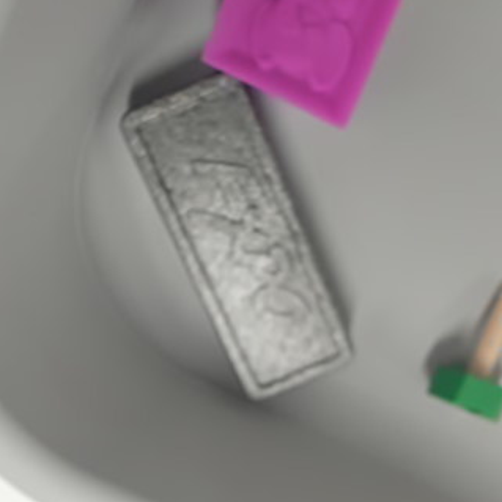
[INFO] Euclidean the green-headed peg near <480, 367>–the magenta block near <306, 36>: 16 centimeters
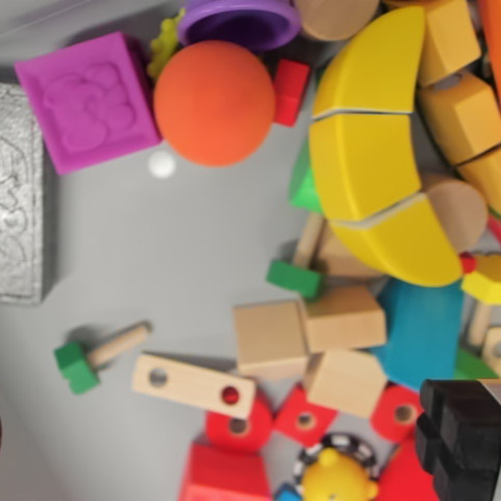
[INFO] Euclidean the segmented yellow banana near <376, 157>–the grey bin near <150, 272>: 16 centimeters
